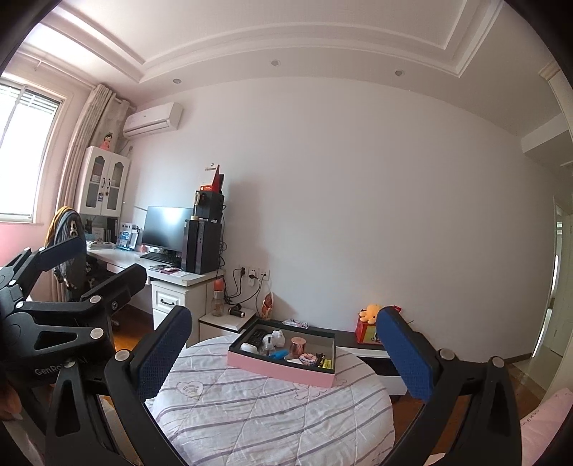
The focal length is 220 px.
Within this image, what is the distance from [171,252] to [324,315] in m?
1.386

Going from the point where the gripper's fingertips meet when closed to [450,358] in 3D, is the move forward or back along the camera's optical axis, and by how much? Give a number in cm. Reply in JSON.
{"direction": "back", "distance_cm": 6.7}

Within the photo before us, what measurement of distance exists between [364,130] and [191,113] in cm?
171.0

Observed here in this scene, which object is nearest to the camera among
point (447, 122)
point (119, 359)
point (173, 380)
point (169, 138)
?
point (119, 359)

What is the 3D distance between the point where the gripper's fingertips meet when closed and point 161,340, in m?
0.074

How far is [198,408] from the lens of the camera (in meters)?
0.330

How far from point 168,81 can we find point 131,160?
40.15 inches

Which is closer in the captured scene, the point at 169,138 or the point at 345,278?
the point at 345,278

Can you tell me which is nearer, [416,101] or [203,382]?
[203,382]

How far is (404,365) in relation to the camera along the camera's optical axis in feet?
0.260

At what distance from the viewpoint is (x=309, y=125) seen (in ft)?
5.386

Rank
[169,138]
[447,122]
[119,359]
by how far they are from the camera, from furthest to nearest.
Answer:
[169,138] > [447,122] > [119,359]

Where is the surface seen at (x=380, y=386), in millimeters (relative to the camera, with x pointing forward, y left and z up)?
(458, -263, -374)

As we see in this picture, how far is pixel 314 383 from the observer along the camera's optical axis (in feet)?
1.558

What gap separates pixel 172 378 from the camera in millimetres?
403

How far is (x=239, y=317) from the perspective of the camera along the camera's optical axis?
153.2 cm

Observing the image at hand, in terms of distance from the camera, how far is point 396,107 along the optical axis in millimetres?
1490

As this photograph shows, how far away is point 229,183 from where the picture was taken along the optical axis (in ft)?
5.794

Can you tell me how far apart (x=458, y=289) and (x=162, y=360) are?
6.780 ft

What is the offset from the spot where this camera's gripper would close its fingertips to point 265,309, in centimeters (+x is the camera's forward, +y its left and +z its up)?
(146.2, 12.7, -43.5)

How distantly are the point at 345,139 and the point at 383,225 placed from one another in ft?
2.460

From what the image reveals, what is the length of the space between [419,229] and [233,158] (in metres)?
1.642

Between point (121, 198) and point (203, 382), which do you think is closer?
point (203, 382)

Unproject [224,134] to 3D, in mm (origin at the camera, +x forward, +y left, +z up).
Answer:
(1784, 522, 1014)

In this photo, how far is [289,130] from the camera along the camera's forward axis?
1674 millimetres

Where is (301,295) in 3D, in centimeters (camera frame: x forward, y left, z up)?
(165.9, -14.4, -38.3)

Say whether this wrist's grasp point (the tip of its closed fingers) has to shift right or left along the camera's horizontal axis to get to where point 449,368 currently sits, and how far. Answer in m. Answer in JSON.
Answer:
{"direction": "right", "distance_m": 0.064}
